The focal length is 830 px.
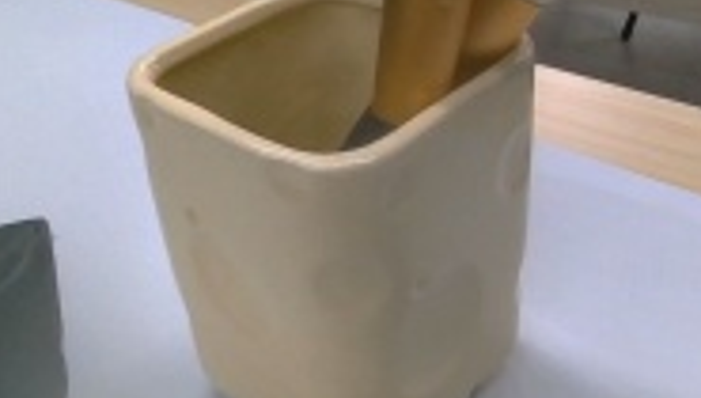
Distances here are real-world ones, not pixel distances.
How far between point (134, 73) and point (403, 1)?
0.228ft

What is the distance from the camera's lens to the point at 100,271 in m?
0.312

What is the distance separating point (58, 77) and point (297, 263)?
315 mm

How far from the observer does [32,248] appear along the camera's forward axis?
8.3 cm

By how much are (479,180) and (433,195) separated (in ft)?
0.058

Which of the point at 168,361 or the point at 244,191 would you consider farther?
the point at 168,361

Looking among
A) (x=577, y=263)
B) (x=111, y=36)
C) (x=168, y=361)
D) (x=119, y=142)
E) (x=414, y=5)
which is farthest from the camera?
(x=111, y=36)

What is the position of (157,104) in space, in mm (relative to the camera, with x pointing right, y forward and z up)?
(-44, 189, 22)

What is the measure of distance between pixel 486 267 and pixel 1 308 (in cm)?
15.2

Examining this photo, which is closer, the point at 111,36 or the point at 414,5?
the point at 414,5

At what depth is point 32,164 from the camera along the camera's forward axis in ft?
1.240

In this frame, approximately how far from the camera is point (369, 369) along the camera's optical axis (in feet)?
0.647

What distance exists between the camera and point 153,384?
10.41 inches

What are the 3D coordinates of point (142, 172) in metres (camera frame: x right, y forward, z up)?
(-0.091, 0.365, 0.012)

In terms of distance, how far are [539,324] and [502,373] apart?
0.083ft

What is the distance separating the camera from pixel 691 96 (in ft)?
4.960

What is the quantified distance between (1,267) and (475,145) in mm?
127

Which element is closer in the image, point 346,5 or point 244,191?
point 244,191

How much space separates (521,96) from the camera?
198mm

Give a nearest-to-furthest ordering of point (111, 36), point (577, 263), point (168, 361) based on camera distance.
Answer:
point (168, 361) < point (577, 263) < point (111, 36)

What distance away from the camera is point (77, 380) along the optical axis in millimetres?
268

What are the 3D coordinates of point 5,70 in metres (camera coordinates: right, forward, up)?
(-0.191, 0.461, 0.072)

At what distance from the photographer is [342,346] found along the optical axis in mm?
191
